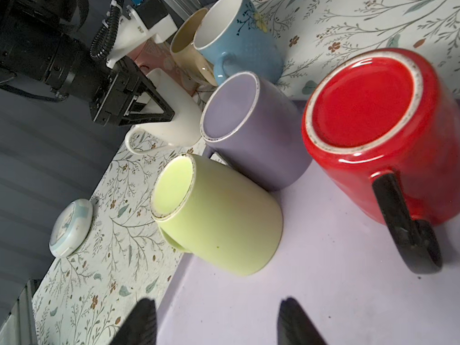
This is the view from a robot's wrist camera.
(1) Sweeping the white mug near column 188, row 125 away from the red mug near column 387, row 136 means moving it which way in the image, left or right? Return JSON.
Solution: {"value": "left"}
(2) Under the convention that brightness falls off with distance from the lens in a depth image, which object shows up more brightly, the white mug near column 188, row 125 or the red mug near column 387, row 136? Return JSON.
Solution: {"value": "the red mug"}
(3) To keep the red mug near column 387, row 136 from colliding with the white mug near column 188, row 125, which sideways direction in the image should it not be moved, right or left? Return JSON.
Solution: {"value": "left"}
